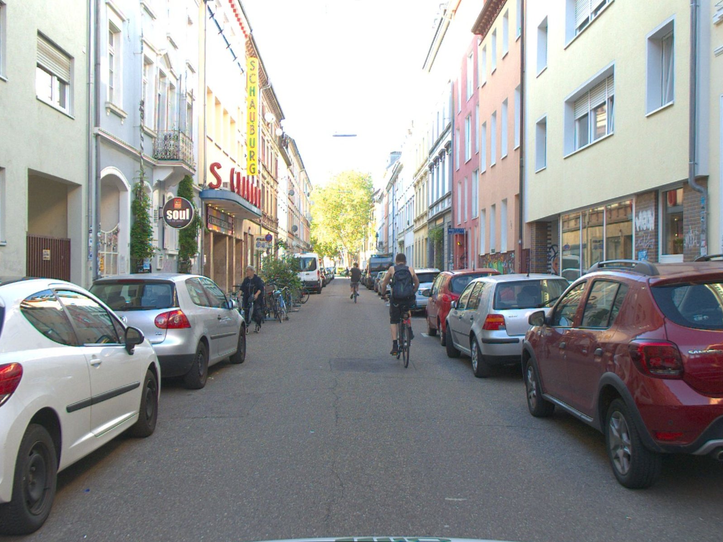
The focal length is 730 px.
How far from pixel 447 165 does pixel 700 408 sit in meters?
37.9

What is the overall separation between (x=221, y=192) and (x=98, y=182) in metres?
12.8

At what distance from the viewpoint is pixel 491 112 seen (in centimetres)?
2877

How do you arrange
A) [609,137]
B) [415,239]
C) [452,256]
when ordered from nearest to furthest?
1. [609,137]
2. [452,256]
3. [415,239]

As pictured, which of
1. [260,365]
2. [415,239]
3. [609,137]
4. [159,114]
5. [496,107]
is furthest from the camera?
[415,239]

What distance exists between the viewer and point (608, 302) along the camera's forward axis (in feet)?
20.0

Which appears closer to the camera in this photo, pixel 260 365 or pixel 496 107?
pixel 260 365

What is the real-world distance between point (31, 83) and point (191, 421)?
29.9 ft

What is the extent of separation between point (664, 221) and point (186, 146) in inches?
590

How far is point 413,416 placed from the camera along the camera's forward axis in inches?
309

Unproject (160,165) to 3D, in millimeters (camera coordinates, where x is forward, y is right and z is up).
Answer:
(22488, -6211, 3114)

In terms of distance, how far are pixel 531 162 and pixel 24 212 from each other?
14845 millimetres

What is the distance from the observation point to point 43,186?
16.8 metres

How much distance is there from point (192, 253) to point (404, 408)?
19.3 meters

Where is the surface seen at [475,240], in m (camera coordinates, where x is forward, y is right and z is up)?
(33.07, 5.18, 1.29)

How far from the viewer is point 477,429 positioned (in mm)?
7143

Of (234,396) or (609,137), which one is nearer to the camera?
(234,396)

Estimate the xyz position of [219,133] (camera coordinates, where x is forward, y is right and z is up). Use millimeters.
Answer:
(34174, -6656, 6186)

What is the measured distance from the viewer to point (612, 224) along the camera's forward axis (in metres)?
16.5

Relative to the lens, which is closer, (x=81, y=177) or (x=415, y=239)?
(x=81, y=177)

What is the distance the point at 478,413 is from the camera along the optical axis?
8041mm

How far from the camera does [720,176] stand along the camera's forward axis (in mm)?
11622

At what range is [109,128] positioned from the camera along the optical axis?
18.4 metres
